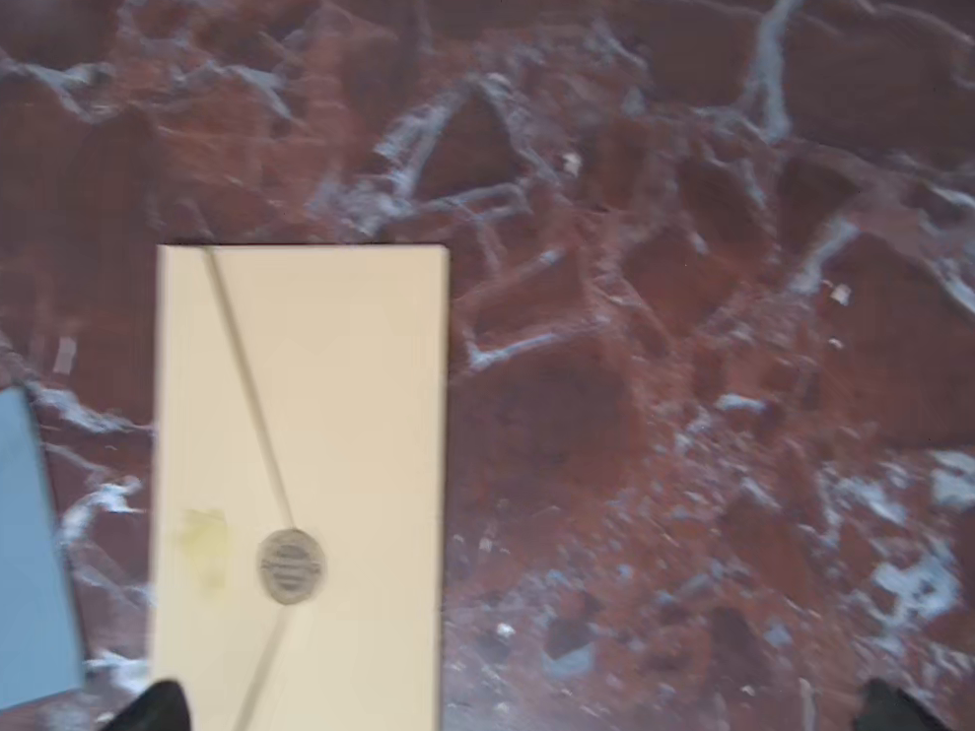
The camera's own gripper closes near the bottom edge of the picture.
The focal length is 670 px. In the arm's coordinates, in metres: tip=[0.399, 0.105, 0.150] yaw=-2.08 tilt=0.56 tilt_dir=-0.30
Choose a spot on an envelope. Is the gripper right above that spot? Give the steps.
Envelope: pixel (313, 679)
Going straight down, the gripper lands at: (574, 521)
Gap right in the image ~ -0.095 m
Gap up in the image ~ -0.057 m
Image right, in the arm's axes = (cos(yaw), sin(yaw)) = (cos(-2.08), sin(-2.08)) = (-0.487, -0.873)
Image up, in the arm's axes = (-sin(yaw), cos(yaw)) = (0.873, -0.487)
Move = gap right * image right + gap up * image up = -0.095 * (-0.487, -0.873) + (-0.057) * (0.873, -0.487) = (-0.003, 0.111) m
Target = tip + move = (0.399, 0.105) + (-0.003, 0.111) = (0.396, 0.216) m
Length of the move = sqrt((-0.003)**2 + 0.111**2) = 0.111 m
Lined up (within 0.02 m)? 0.111 >= 0.02, so no
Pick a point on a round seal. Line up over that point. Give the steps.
Round seal: pixel (286, 556)
Going straight down, the gripper lands at: (574, 521)
Gap right in the image ~ -0.107 m
Gap up in the image ~ -0.015 m
Image right, in the arm's axes = (cos(yaw), sin(yaw)) = (cos(-2.08), sin(-2.08)) = (-0.487, -0.873)
Image up, in the arm's axes = (-sin(yaw), cos(yaw)) = (0.873, -0.487)
Move = gap right * image right + gap up * image up = -0.107 * (-0.487, -0.873) + (-0.015) * (0.873, -0.487) = (0.039, 0.101) m
Target = tip + move = (0.399, 0.105) + (0.039, 0.101) = (0.438, 0.206) m
Length of the move = sqrt(0.039**2 + 0.101**2) = 0.108 m
Lined up already (within 0.02 m)? 0.108 >= 0.02, so no
